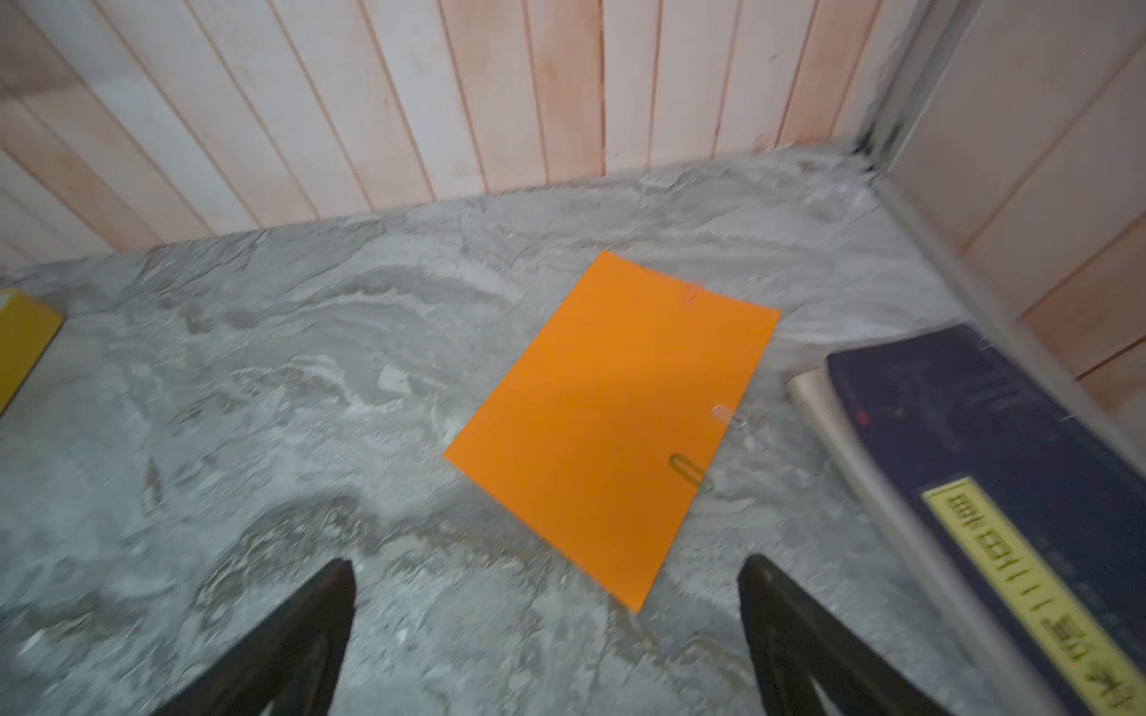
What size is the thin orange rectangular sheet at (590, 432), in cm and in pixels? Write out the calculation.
Physical size ~ 22.4 cm
Edges: (541, 535), (666, 275)
Size in pixels = sqrt((666 - 541)**2 + (535 - 275)**2) = 288 px
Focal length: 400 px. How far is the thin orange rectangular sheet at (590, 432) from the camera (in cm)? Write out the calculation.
Distance from the camera = focal length * physical size / size in pixels = 400 * 22.4 / 288 = 31.1 cm
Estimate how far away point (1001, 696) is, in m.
0.171
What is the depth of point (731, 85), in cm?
39.2
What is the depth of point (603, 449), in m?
0.268
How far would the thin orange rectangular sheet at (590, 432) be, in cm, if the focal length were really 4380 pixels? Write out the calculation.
Distance from the camera = focal length * physical size / size in pixels = 4380 * 22.4 / 288 = 340.7 cm
